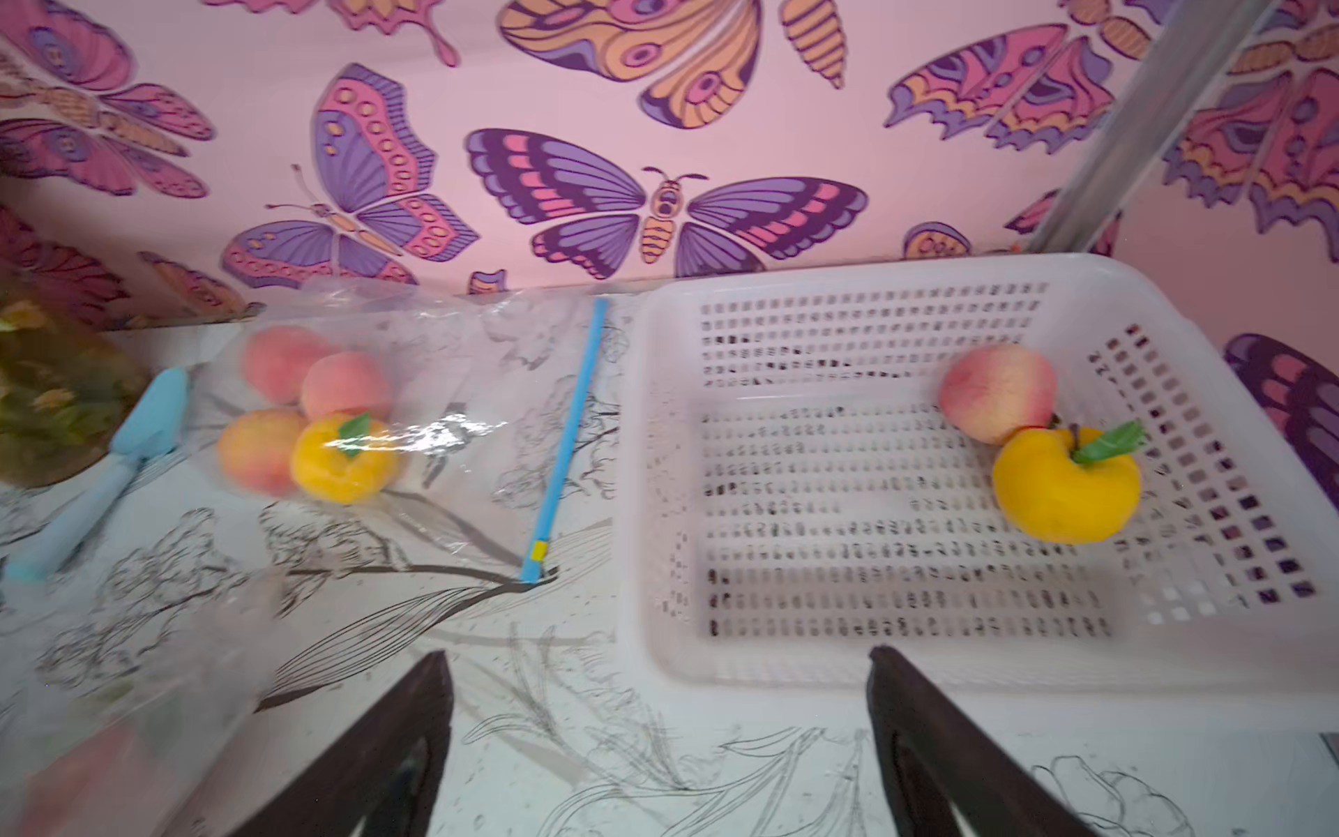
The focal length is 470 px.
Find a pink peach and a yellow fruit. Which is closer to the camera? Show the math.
Pink peach: pixel (281, 353), depth ≈ 41.1 cm
Yellow fruit: pixel (1067, 501), depth ≈ 28.3 cm
Depths: 28.3 < 41.1
Answer: yellow fruit
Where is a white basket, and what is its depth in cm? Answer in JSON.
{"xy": [816, 536], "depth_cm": 34.9}
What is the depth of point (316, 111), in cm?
40.1
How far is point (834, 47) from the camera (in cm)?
36.4
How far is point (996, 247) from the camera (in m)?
0.498
